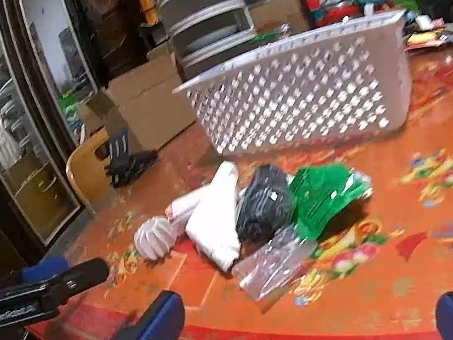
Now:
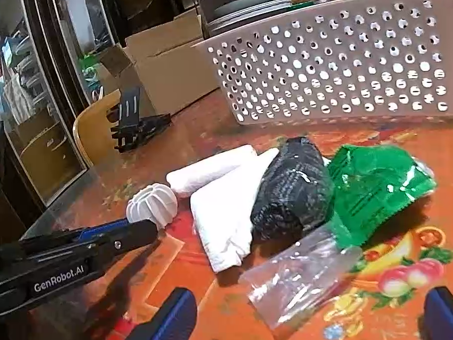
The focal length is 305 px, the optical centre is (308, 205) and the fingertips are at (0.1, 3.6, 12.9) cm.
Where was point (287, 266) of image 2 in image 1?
[265, 259]
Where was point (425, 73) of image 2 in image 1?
[365, 98]
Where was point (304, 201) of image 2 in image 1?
[274, 212]
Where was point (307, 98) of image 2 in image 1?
[273, 129]
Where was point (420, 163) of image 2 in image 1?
[357, 174]
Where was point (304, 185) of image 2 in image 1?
[273, 201]
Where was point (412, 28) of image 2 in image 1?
[350, 63]
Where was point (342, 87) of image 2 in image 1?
[300, 117]
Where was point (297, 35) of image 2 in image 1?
[259, 78]
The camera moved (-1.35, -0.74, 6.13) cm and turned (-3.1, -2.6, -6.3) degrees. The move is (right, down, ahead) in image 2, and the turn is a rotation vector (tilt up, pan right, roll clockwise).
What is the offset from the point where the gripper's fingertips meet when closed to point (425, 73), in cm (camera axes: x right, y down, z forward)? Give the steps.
Match in image 1: (365, 98)
Lens distortion: too large to triangulate
Depth ≈ 22.6 cm
Right of the camera ≈ 9.8 cm
Down from the camera ≈ -11.1 cm
From the fingertips = (right, down, depth) − fingertips = (9.8, -11.1, 22.6) − (0.1, 3.6, 12.9) = (9.7, -14.7, 9.7) cm
Between the fingers? no
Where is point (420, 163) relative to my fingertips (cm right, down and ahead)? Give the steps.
Match in image 1: (357, 174)
Lens distortion: too large to triangulate
Depth ≈ 16.6 cm
Right of the camera ≈ 6.4 cm
Down from the camera ≈ -2.4 cm
From the fingertips = (right, down, depth) − fingertips = (6.4, -2.4, 16.6) − (0.1, 3.6, 12.9) = (6.3, -6.0, 3.7) cm
Between the fingers? no
